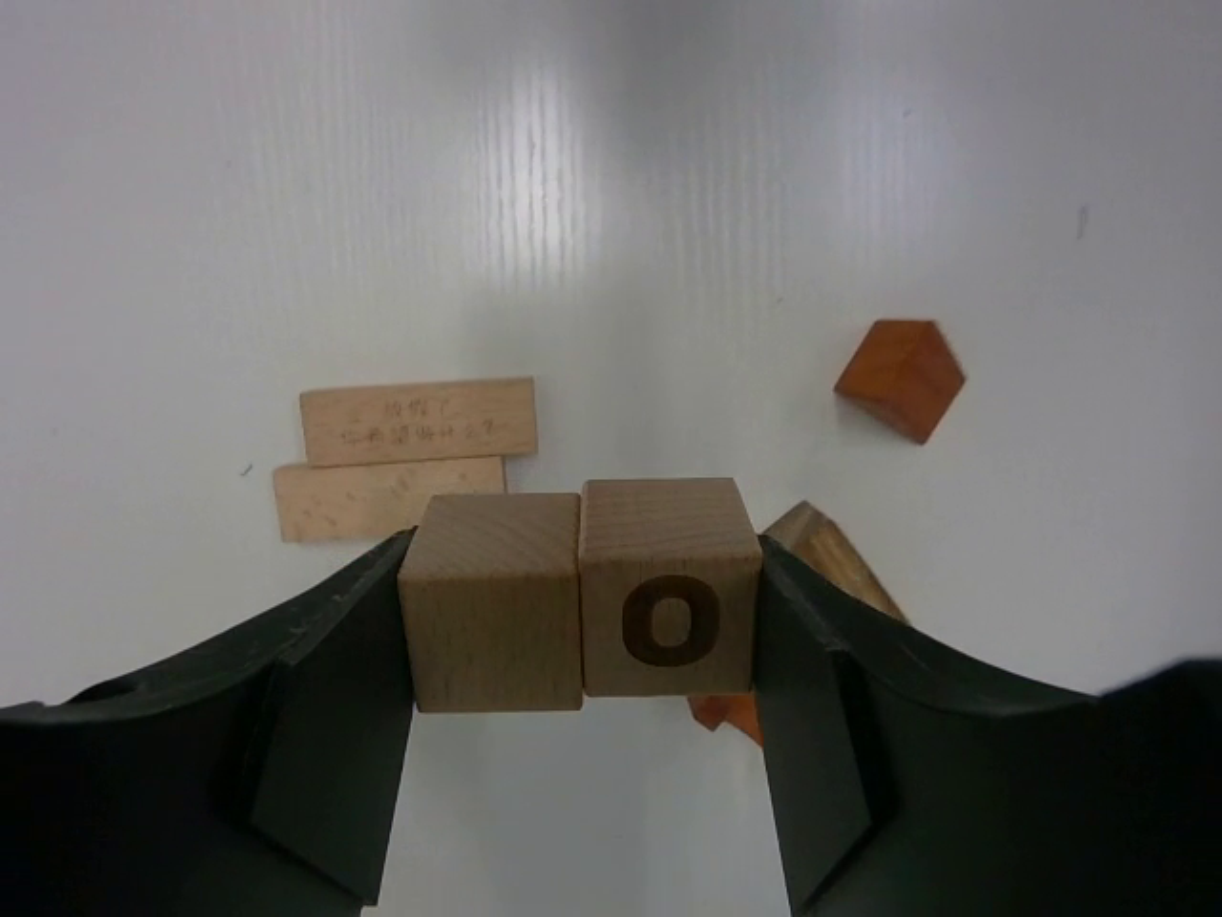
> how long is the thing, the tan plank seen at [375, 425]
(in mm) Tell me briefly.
around 74 mm
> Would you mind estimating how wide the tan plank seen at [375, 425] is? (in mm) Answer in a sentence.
It's about 24 mm across.
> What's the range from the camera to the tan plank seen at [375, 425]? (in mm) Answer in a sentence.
The depth is 241 mm.
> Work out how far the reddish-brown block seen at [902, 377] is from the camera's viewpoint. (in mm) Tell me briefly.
About 230 mm.
